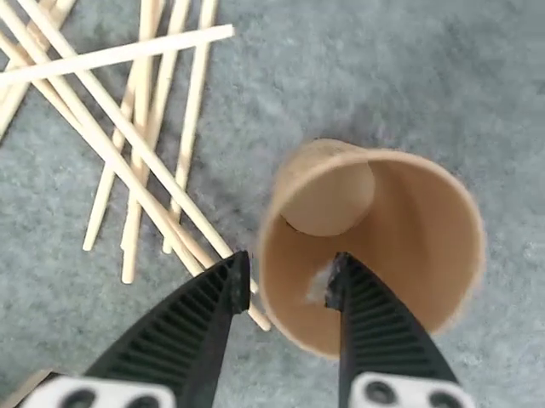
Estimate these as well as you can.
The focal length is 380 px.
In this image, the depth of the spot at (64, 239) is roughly 21 centimetres.
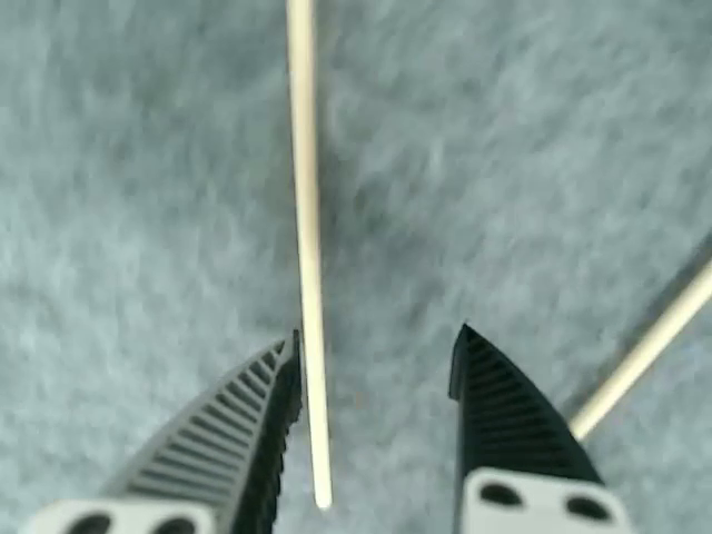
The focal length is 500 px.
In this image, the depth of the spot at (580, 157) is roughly 13 centimetres.
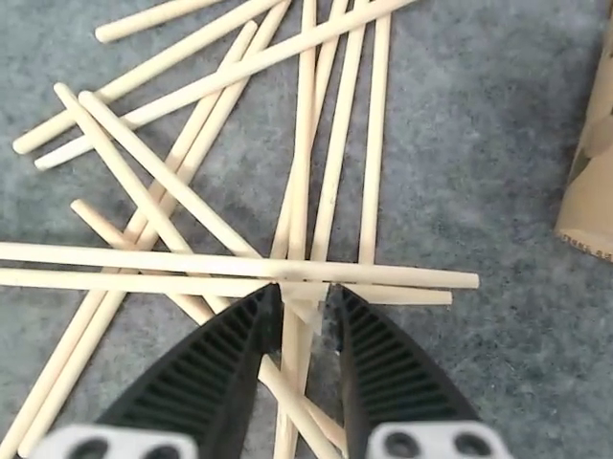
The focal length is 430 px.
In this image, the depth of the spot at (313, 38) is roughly 16 centimetres.
